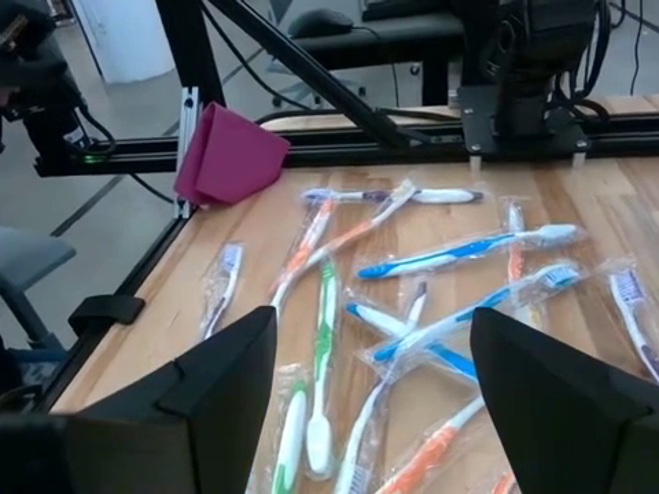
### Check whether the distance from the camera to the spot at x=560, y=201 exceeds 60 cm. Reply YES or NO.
NO

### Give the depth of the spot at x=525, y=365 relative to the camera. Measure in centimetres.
8.0

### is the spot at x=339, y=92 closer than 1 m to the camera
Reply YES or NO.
YES

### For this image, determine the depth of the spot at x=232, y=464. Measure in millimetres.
76

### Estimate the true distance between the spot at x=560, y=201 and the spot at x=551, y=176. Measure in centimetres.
5.0

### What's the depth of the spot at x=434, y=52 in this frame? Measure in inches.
32.4

